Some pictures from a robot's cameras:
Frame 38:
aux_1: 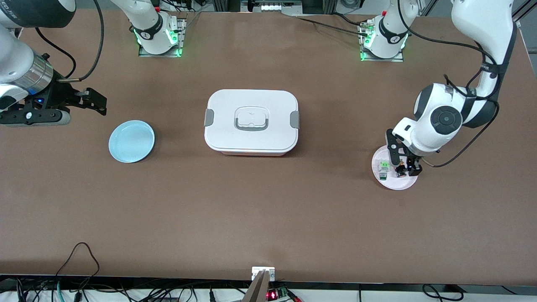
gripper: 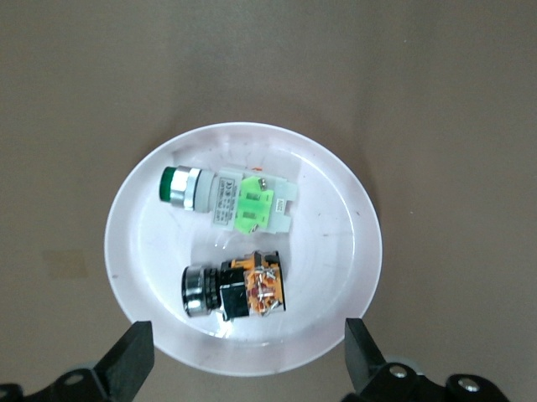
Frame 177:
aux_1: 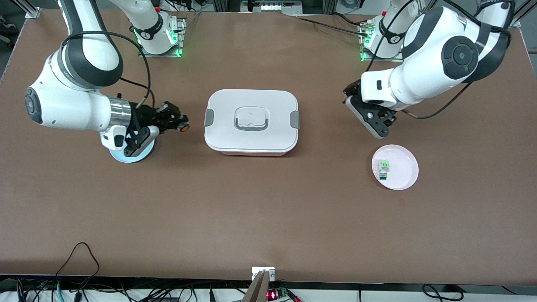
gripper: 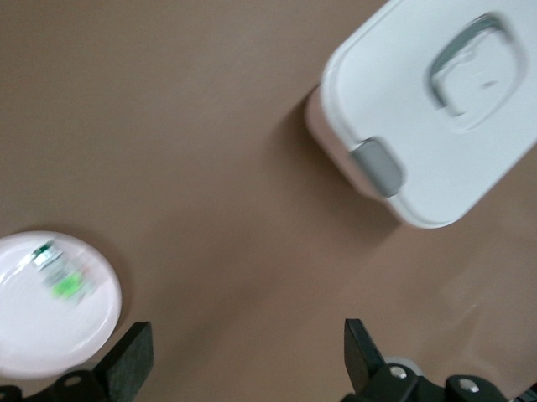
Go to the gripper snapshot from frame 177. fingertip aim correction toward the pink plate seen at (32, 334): left by 30.2 cm, then down by 13.1 cm
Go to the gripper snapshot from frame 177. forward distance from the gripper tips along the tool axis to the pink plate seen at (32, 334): 24.7 cm
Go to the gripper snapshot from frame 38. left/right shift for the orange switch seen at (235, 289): left by 1.3 cm
